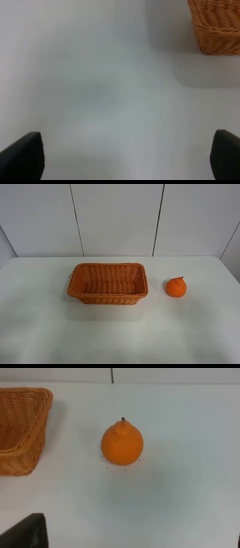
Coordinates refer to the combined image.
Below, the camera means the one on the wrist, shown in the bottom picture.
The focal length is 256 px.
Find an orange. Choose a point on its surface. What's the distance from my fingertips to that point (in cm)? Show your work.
Where the fingertips would meet: pixel (141, 528), depth ≈ 12.0 cm
Orange: pixel (122, 443), depth ≈ 45.5 cm
Ahead = object depth - fingertip depth = 45.5 - 12.0 = 33.5 cm
Right of the fingertips ≈ -2.7 cm
Down from the fingertips ≈ -6.8 cm
Distance = √(ahead² + right² + down²) = √(33.5² + (-2.7)² + (-6.8)²) = 34.3 cm
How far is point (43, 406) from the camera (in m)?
0.491
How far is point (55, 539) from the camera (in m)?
0.402
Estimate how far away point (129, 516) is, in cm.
42.5
